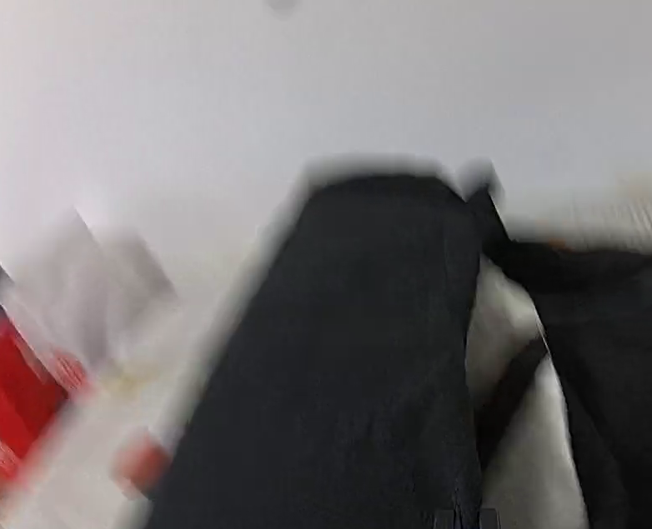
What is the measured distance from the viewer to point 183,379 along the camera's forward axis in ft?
1.377

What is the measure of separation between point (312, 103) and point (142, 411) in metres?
0.354

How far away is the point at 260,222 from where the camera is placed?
645mm

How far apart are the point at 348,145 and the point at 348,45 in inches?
4.41

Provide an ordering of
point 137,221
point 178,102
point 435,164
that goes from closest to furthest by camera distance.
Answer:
point 435,164 → point 178,102 → point 137,221

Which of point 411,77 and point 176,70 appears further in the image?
point 176,70

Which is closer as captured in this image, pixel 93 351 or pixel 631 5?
pixel 631 5

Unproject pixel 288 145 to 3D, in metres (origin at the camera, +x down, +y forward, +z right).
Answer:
(-0.138, 0.586, -0.048)

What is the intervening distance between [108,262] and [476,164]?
0.498 m

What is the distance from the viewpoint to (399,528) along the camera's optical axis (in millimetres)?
137

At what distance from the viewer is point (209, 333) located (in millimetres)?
482

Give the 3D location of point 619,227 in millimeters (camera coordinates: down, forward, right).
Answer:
(-41, 376, 236)

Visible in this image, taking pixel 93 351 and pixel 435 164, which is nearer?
pixel 435 164

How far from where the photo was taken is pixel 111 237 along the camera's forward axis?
691 mm

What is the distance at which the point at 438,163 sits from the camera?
20.73 inches

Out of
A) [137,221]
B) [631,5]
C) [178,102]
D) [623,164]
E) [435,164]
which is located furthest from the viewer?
[137,221]

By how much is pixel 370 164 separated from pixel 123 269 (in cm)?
37.9

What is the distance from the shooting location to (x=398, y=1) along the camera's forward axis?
47.1 centimetres

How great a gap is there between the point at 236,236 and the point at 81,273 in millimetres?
231

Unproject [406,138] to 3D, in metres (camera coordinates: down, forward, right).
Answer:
(-0.134, 0.530, 0.078)

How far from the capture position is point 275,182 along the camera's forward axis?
2.009ft

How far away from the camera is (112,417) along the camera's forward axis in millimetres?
418

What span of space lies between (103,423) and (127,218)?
38.7cm
